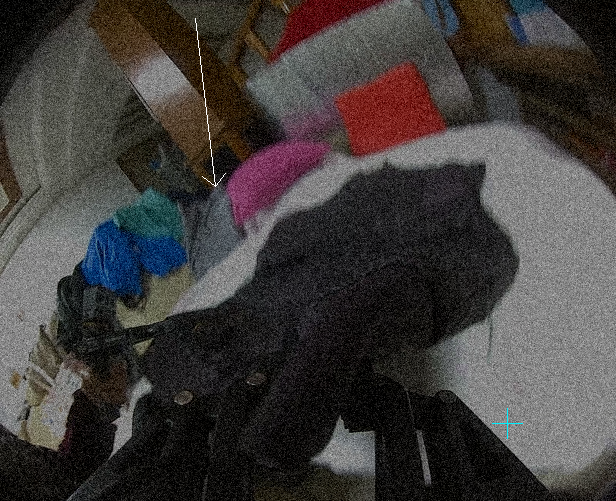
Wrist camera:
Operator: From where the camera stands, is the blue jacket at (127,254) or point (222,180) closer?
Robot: The blue jacket at (127,254)
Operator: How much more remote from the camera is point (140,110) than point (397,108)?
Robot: 1.700m
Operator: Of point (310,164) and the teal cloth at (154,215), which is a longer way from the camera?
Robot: The teal cloth at (154,215)
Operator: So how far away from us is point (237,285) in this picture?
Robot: 0.574m
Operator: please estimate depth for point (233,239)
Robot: 0.865m
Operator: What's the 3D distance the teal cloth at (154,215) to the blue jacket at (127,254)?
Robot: 0.266m
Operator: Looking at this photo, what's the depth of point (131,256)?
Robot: 0.684m
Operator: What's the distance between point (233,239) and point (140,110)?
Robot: 3.881m
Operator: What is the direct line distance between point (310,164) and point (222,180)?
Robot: 0.705m
